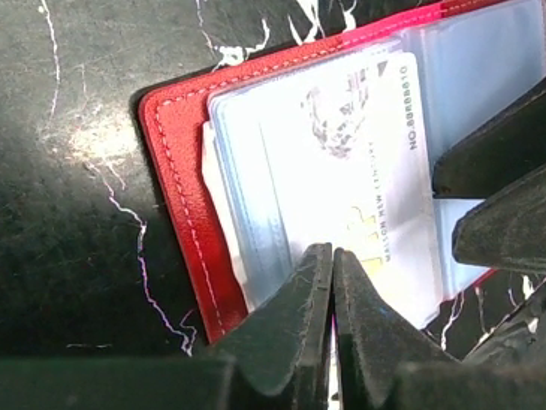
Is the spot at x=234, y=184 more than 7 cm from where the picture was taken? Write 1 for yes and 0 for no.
1
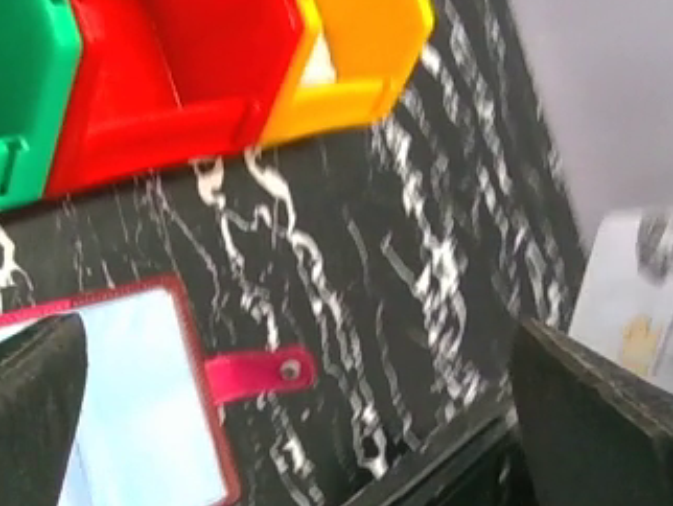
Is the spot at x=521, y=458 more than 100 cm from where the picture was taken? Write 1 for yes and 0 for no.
0
